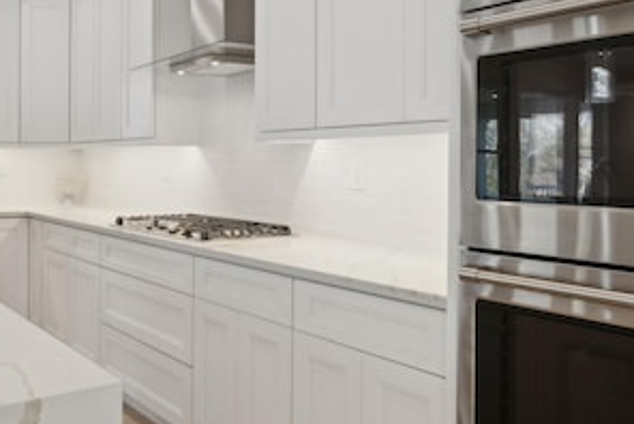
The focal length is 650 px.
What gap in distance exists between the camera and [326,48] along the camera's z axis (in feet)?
8.13

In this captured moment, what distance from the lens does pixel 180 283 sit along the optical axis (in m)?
2.85

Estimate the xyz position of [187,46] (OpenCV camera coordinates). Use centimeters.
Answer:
(-76, -97, 366)

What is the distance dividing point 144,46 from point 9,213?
5.56 feet

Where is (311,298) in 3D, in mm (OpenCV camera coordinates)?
(-33, 283, 2243)

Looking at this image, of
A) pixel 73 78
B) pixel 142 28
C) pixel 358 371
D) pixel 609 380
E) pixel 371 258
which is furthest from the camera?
pixel 73 78

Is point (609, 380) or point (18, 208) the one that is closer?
point (609, 380)

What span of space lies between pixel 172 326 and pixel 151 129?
128 centimetres

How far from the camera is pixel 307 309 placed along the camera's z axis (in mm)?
2258

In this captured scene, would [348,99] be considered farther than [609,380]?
Yes

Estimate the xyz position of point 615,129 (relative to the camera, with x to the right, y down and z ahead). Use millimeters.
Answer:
(584, -173, 1417)

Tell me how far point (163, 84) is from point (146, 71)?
5.0 inches

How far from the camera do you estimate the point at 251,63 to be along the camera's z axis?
3.19 meters

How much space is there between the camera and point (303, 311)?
2.27 metres

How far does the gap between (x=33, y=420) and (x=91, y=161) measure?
449 cm

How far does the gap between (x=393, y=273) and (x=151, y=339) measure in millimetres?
1424

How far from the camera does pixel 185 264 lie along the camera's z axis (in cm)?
281

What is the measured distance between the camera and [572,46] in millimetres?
1466

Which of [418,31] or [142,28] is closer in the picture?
[418,31]

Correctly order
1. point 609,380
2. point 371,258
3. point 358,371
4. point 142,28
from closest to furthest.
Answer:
point 609,380
point 358,371
point 371,258
point 142,28

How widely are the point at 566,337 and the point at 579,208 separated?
0.28 m

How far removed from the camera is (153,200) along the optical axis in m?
4.33

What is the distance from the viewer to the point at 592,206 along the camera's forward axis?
57.4 inches
